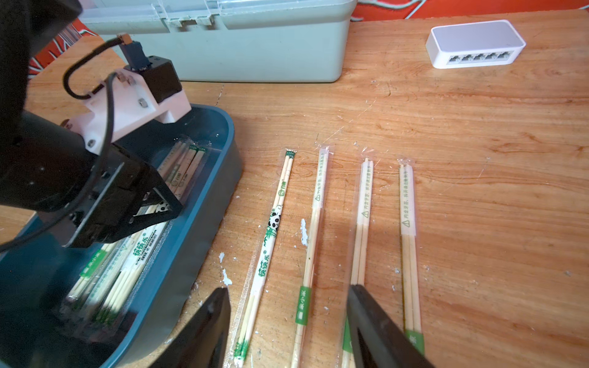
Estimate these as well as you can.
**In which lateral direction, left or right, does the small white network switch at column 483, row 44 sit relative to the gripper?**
Right

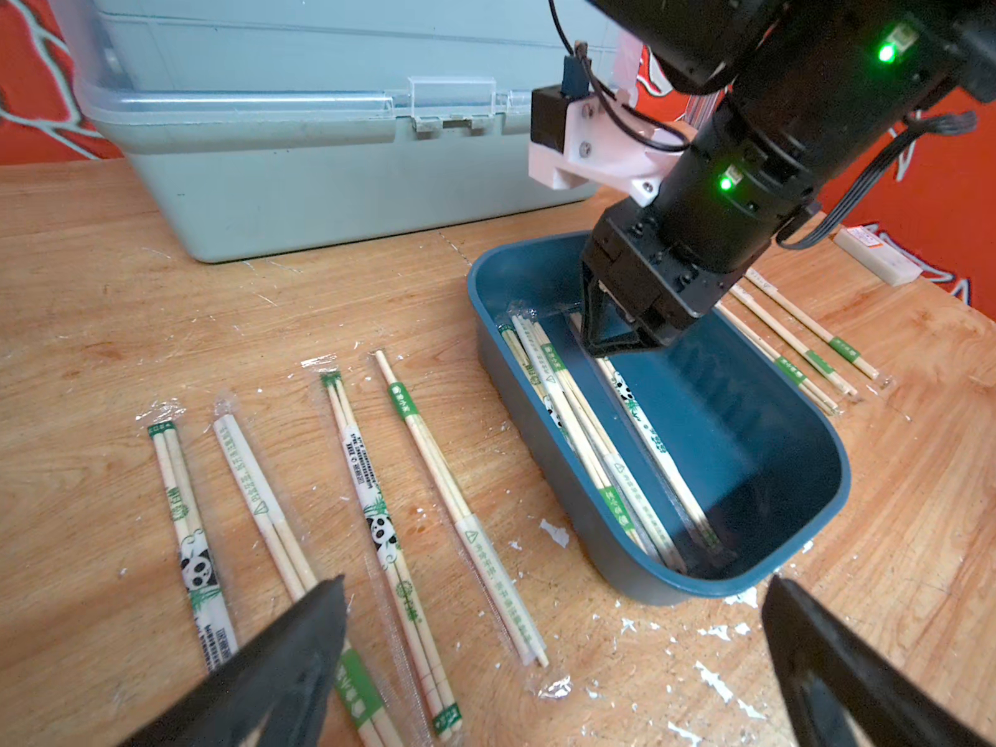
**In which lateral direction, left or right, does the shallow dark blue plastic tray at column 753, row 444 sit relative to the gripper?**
Right

